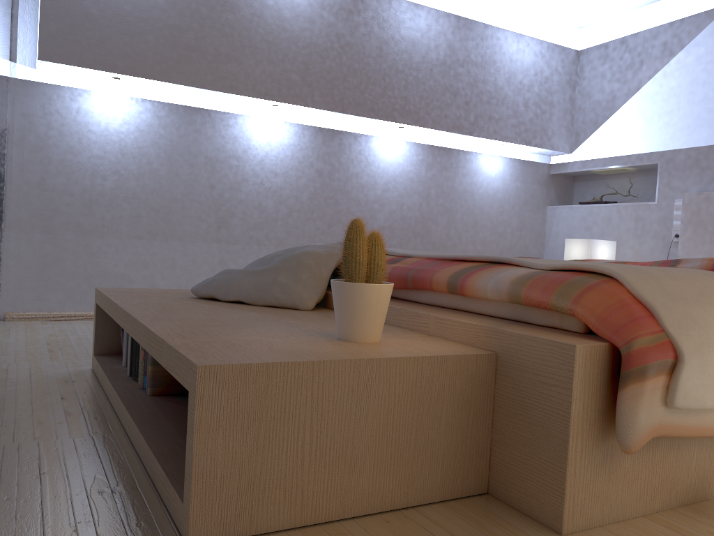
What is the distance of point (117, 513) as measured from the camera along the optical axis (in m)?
1.14

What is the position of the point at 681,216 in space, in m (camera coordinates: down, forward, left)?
(-0.34, 4.08, -2.14)

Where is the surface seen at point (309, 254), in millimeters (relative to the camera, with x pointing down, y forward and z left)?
(-45, 2046, 158)

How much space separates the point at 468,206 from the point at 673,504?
3.68 metres

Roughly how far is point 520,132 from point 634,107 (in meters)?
0.82

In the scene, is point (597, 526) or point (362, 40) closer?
point (597, 526)

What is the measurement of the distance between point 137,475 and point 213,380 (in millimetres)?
453

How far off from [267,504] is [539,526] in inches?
20.6

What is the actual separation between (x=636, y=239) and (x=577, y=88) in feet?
4.49

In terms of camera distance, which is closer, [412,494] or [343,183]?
[412,494]

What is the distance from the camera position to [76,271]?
352cm

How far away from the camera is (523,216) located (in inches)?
202

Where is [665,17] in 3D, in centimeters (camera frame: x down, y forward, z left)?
(-176, 435, -217)

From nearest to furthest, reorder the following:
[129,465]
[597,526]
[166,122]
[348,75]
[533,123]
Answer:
[597,526]
[129,465]
[166,122]
[348,75]
[533,123]

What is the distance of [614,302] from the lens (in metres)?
1.22

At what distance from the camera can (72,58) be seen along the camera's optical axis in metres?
3.25

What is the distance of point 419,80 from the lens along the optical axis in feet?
14.1

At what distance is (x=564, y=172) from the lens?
201 inches

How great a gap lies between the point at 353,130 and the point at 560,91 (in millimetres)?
1817

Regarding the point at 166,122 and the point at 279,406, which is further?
the point at 166,122

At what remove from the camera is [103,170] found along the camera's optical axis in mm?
3555

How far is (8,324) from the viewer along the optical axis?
10.7 feet

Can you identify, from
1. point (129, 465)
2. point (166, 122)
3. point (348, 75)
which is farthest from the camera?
point (348, 75)
